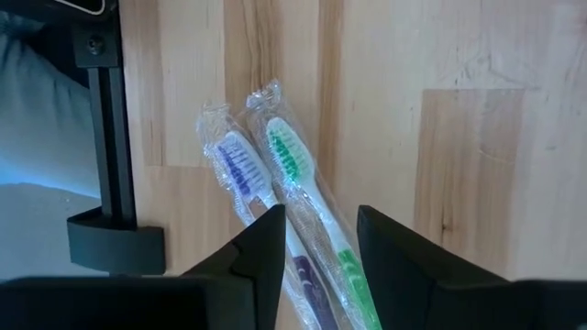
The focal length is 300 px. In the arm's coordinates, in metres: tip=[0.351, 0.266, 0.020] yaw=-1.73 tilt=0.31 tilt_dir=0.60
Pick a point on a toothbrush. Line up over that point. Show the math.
Toothbrush: at (248, 172)
Where the gripper would land: (328, 199)
Error right in the picture ≈ -0.035 m
Error up in the picture ≈ 0.012 m
Picture right, in the arm's axes = (cos(yaw), sin(yaw)) = (cos(-1.73), sin(-1.73)) = (-0.159, -0.987)
Picture up, in the arm's axes = (-sin(yaw), cos(yaw)) = (0.987, -0.159)
Move = error right * picture right + error up * picture up = -0.035 * (-0.159, -0.987) + 0.012 * (0.987, -0.159) = (0.017, 0.033) m
Goal = tip + move = (0.351, 0.266) + (0.017, 0.033) = (0.368, 0.299) m
Length of the move = sqrt(0.017^2 + 0.033^2) = 0.037 m
Lined up to begin with (within 0.02 m)? 0.037 >= 0.02, so no
